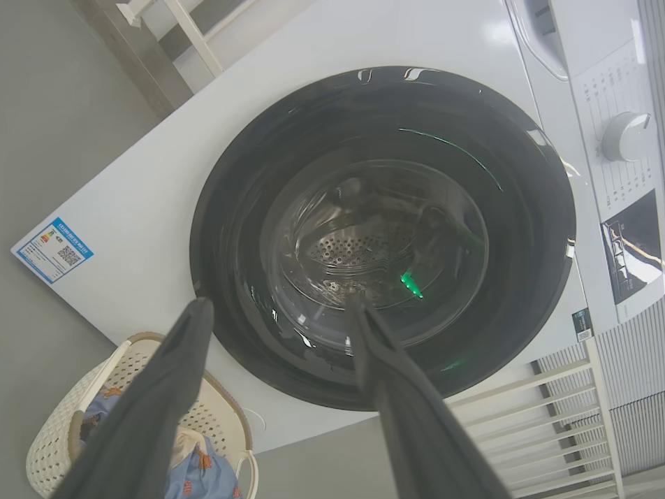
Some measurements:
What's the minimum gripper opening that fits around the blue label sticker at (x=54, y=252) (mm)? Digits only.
69

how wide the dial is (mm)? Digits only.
51

